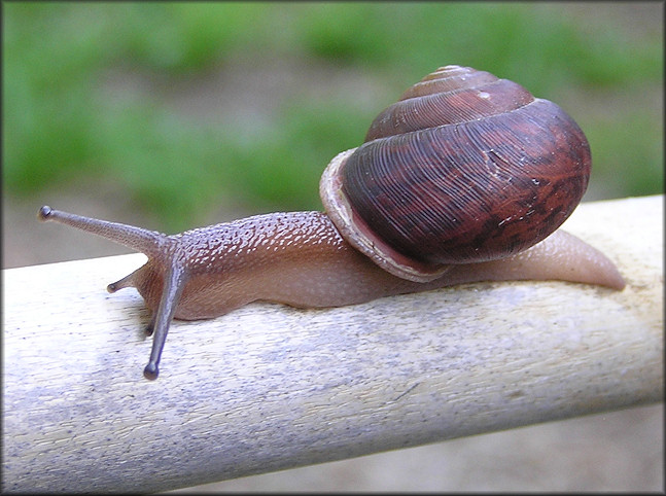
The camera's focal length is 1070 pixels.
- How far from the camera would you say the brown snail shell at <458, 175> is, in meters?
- It's about 0.094 m away.
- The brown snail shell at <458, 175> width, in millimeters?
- Approximately 24 mm.
